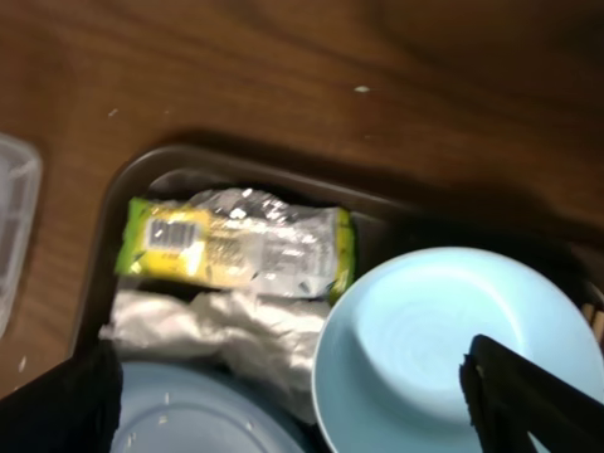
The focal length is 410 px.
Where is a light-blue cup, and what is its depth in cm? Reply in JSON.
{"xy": [453, 346], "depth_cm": 21.7}
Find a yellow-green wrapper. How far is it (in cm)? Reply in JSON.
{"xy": [233, 243], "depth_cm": 21.8}
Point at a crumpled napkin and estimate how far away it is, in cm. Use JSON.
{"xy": [220, 330], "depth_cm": 21.6}
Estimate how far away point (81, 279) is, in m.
0.262
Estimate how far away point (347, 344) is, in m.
0.215
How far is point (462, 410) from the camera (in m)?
0.216
